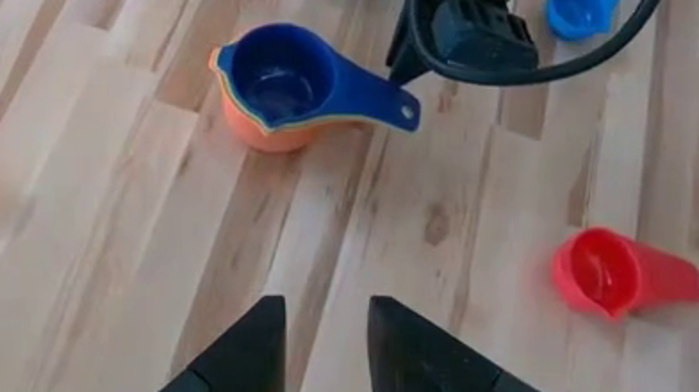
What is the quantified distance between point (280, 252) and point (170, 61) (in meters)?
0.177

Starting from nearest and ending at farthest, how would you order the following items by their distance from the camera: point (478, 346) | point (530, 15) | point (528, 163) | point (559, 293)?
point (478, 346) < point (559, 293) < point (528, 163) < point (530, 15)

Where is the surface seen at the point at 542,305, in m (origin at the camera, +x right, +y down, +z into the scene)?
(0.143, 0.082, 0.446)

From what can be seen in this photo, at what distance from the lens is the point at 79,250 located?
0.382 m

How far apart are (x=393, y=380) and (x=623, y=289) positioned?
1.300 feet

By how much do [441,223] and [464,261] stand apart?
0.108 feet

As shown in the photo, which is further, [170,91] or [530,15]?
[530,15]

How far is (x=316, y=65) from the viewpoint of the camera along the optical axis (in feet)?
1.386

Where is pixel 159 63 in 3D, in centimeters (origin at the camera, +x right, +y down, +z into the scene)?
(-15.0, -10.5, 44.7)

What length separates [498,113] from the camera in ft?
1.639

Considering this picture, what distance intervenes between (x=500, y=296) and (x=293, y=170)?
0.593 ft

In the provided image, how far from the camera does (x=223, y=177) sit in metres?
0.425

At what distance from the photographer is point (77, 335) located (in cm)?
36.2

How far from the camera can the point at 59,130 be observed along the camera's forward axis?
410 mm

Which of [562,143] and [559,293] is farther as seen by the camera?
[562,143]

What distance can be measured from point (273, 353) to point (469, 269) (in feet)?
1.244

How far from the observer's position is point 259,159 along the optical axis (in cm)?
43.8

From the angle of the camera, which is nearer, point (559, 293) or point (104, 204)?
point (104, 204)

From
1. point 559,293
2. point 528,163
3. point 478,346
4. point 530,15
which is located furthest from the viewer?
point 530,15

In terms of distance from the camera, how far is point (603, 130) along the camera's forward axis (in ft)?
1.694

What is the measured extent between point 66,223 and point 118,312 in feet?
0.245

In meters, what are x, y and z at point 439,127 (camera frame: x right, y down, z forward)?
(0.071, -0.055, 0.482)

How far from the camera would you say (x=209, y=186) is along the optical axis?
1.380 ft
